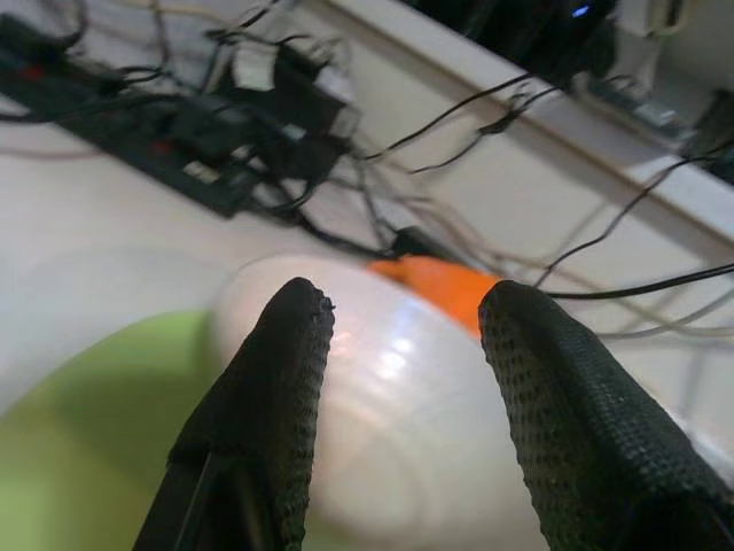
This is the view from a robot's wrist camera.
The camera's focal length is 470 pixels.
1. How far would I have to move to get from pixel column 450, row 156 to the white bowl @ column 436, row 436 in a straight line? Report lengths in mm. Reply in plain English.
That's roughly 430 mm.
2. What depth would a depth sensor at the camera report for the white bowl @ column 436, row 436? Report lengths in mm. Reply in plain English.
That's 220 mm.
3. Estimate the camera's range to pixel column 450, row 156. Report lengths in mm. Reply in plain English.
That's 579 mm.
4. How far back from pixel column 283, row 357 is pixel column 189, row 35 along the optical axis? Report lengths in mm. Reply in plain English.
Close to 481 mm.
5. Tell me the distance from the viewpoint to pixel column 244, row 371. Report lengths in mm. Reply in plain English.
Estimated at 69 mm.
6. Depth comparison between pixel column 258, row 101 and pixel column 49, row 133: which is farther? Reply in plain English.
That would be pixel column 258, row 101.
